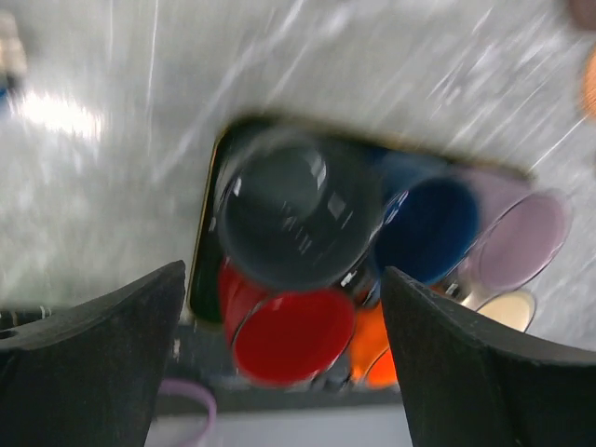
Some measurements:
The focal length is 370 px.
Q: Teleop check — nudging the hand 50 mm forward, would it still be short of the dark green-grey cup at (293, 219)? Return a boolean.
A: True
